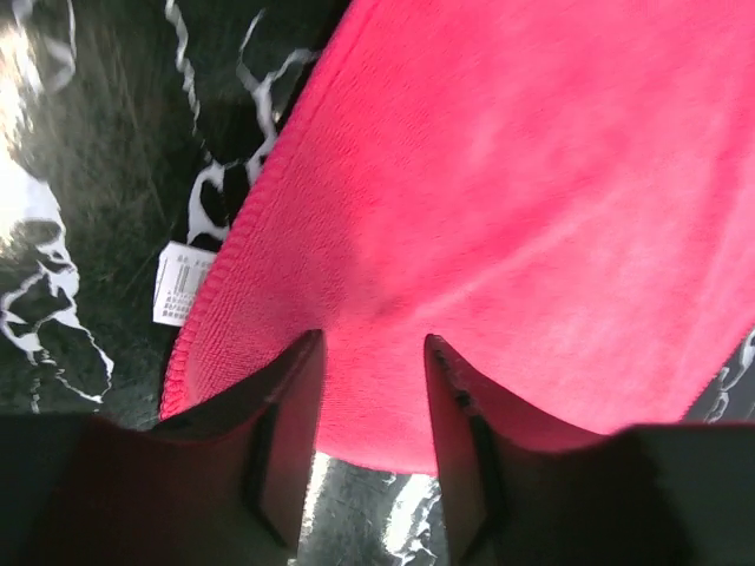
**Question:** Test item: indicate whether the small white label tag is located left or right of the gripper.
**Answer:** left

**Question:** Test item: indicate whether the red cloth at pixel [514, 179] is located left or right of the gripper.
**Answer:** right

